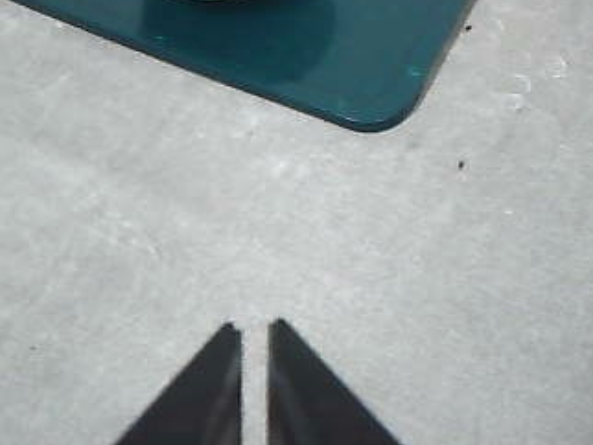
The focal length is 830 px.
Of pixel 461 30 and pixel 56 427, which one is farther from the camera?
pixel 461 30

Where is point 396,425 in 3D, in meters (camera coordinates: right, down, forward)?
(0.039, 0.080, 0.341)

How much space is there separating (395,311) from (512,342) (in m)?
0.049

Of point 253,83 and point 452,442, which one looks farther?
point 253,83

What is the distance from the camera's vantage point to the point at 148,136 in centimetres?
41.4

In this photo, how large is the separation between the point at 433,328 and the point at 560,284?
0.058 meters

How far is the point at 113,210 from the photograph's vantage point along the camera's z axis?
394 mm

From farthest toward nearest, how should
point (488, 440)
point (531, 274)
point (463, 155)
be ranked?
point (463, 155)
point (531, 274)
point (488, 440)

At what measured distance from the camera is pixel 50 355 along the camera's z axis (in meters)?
0.363

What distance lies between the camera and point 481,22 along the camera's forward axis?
1.423 feet

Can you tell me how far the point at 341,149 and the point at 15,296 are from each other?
6.58 inches

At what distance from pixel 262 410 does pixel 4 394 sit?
11.1 centimetres

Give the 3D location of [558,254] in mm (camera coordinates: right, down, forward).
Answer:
(114, 13, 371)

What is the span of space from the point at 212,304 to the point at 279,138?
0.300 ft

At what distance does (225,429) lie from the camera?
98 mm

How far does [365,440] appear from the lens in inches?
3.50

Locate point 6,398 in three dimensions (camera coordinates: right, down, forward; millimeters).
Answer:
(-123, 75, 355)

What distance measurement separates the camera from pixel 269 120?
414 mm

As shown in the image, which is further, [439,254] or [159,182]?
[159,182]

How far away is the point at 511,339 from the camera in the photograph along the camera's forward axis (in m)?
0.355

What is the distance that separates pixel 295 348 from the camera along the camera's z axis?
113 mm

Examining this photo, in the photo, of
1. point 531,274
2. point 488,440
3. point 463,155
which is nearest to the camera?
point 488,440

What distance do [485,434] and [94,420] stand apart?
157mm
